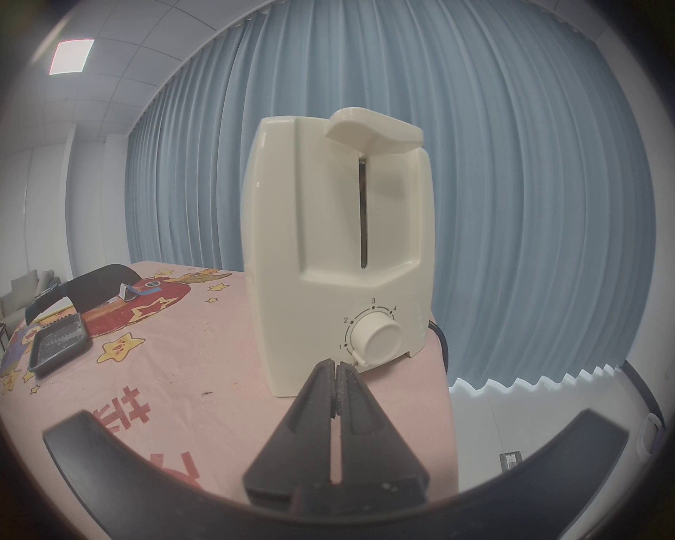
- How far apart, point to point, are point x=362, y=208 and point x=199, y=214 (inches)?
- 56.8 inches.
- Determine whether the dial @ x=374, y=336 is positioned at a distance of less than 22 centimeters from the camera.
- Yes.
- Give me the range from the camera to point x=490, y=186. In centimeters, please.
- 55.6 centimeters.
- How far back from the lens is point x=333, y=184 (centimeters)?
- 8.9 centimeters.
